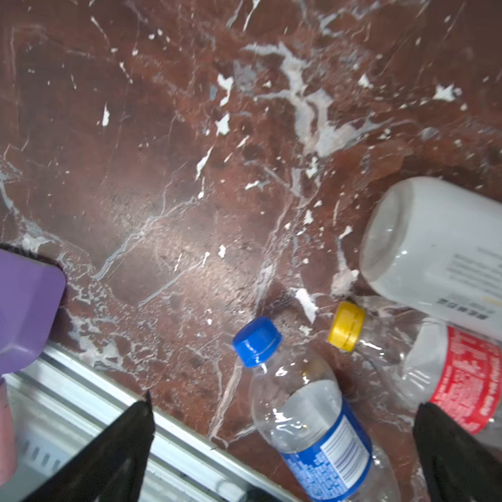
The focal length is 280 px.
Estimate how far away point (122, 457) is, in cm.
7.7
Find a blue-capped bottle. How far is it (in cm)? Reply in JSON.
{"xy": [303, 415], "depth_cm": 17.5}
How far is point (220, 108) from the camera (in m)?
0.188
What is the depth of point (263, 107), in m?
0.186
